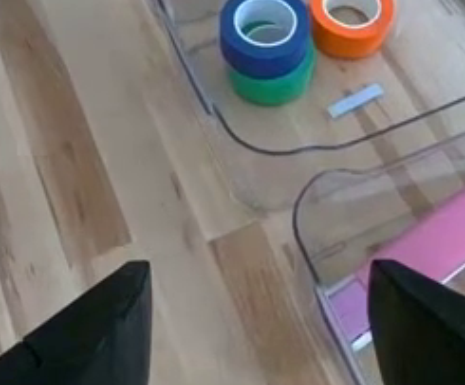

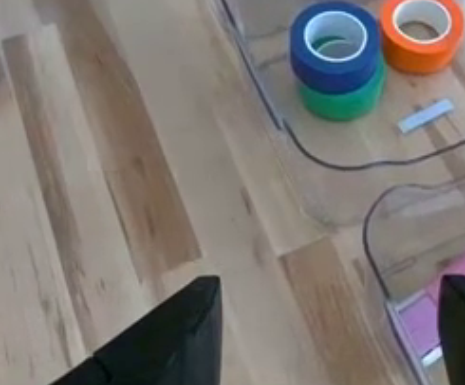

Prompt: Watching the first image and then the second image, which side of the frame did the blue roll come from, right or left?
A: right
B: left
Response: B

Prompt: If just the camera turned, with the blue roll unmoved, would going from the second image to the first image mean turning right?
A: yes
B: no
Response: A

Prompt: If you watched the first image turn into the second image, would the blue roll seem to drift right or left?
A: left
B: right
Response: B

